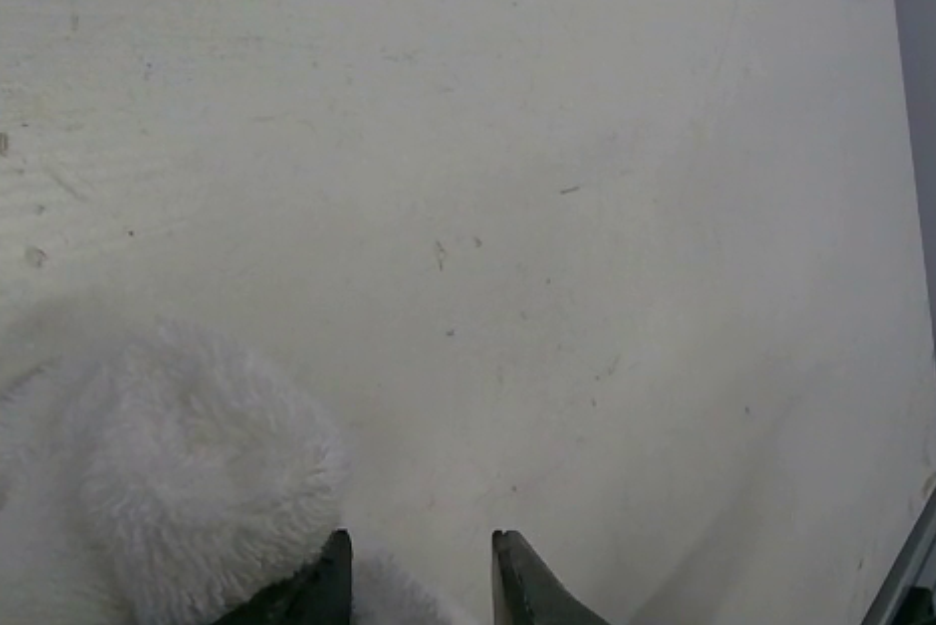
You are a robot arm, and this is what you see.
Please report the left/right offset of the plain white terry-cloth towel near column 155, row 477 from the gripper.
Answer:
Something like 4.4 centimetres left.
